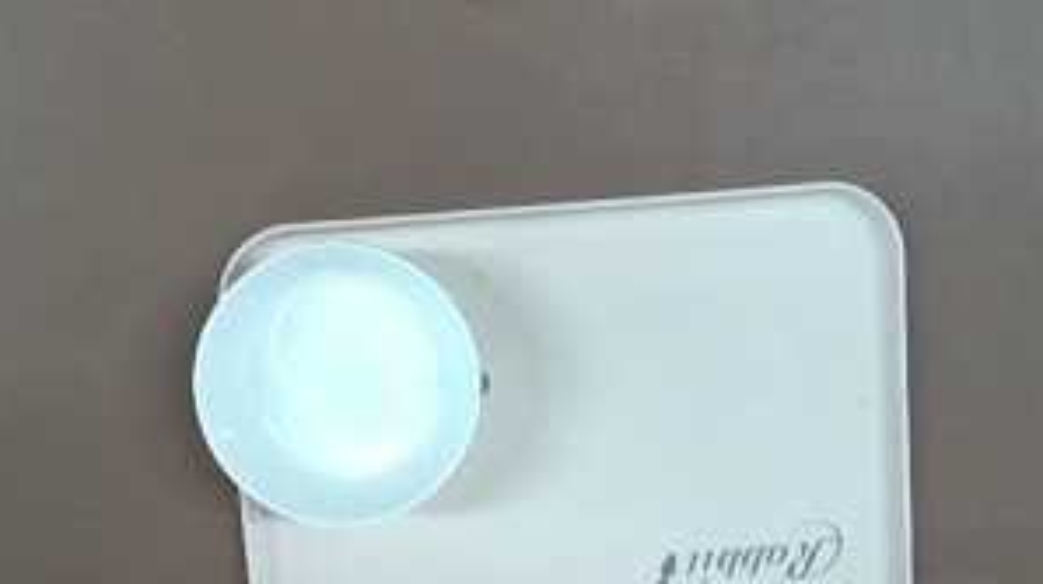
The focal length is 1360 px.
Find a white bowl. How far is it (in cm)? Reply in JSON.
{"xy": [341, 379], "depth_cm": 59.7}
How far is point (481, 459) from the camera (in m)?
0.623
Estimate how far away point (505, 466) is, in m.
0.623
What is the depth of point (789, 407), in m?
0.619
